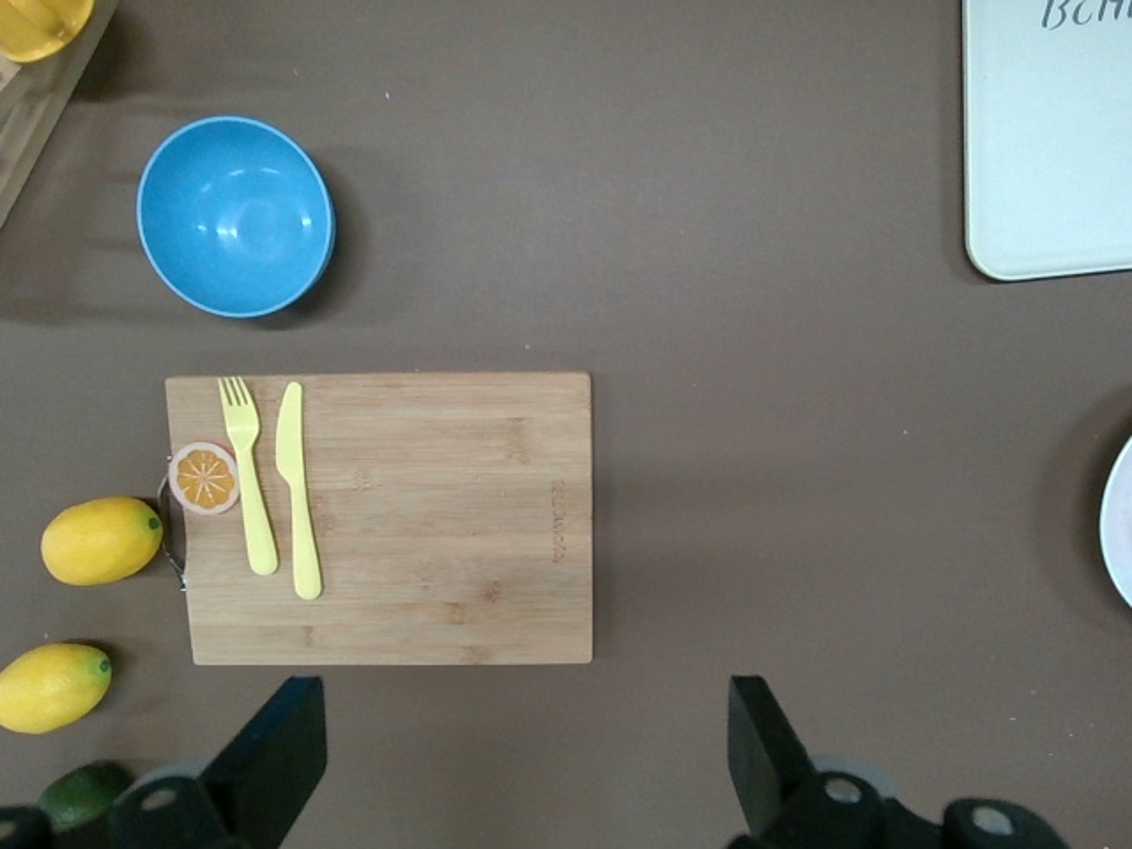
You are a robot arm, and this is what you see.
The cutting board near (391, 517) — how long is it? Reply in plain English.

About 339 millimeters.

